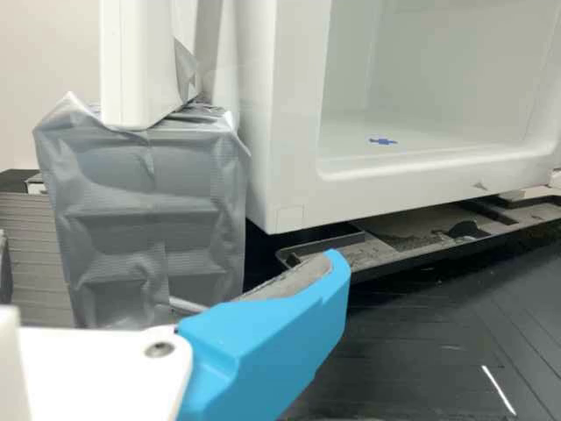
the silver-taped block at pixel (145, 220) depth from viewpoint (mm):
185
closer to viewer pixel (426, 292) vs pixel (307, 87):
pixel (307, 87)
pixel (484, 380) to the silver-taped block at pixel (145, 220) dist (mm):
181
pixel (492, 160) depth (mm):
320
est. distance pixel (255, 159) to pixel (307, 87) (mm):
50
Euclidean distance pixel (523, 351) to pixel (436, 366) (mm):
53
